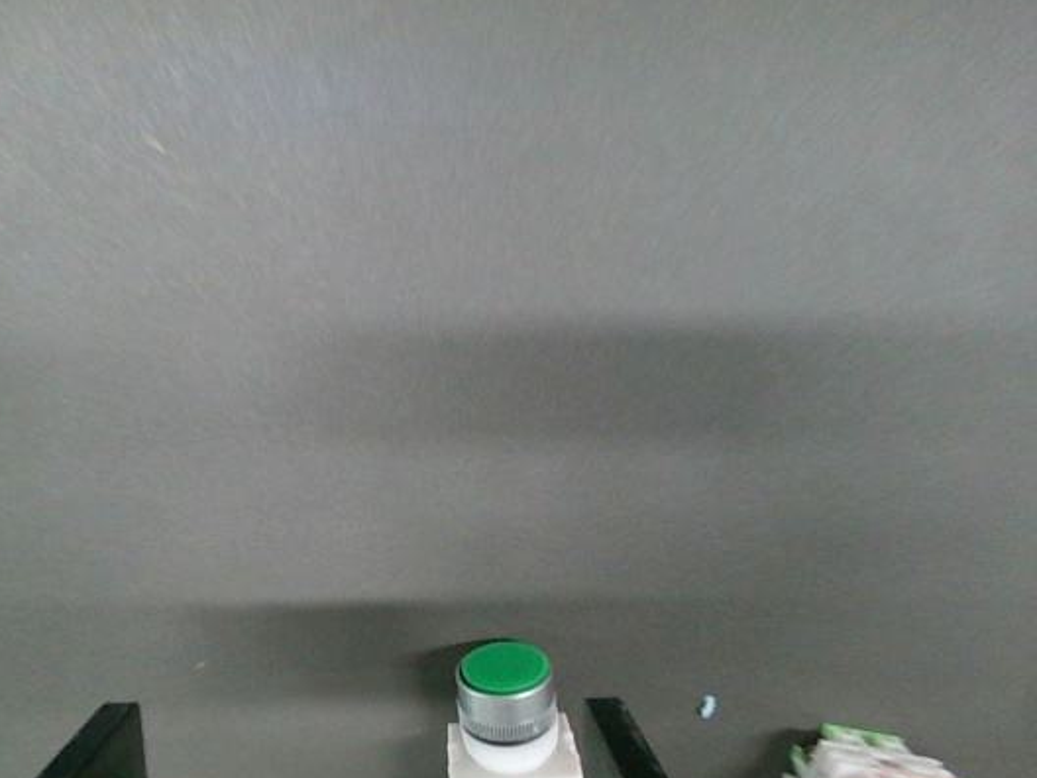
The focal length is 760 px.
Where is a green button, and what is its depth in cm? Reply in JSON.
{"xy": [497, 666], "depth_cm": 21.1}
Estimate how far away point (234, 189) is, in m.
0.189
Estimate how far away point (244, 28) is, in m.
0.179
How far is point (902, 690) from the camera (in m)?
0.229
